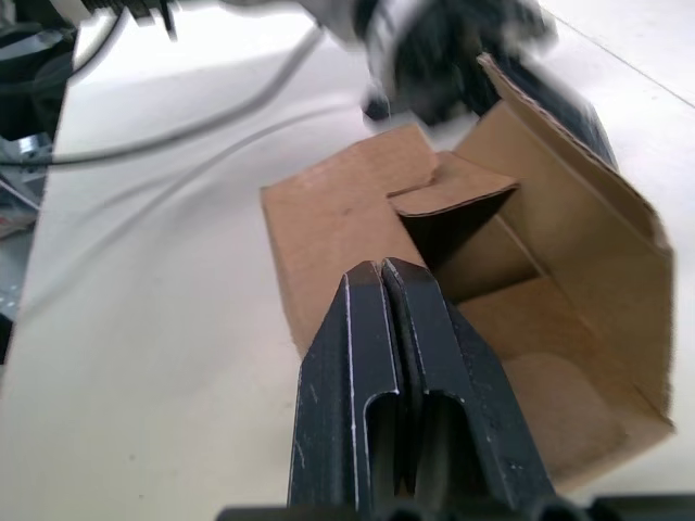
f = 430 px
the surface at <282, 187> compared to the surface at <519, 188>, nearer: The surface at <519, 188>
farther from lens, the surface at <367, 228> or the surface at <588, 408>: The surface at <367, 228>
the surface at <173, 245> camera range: 21.2 cm
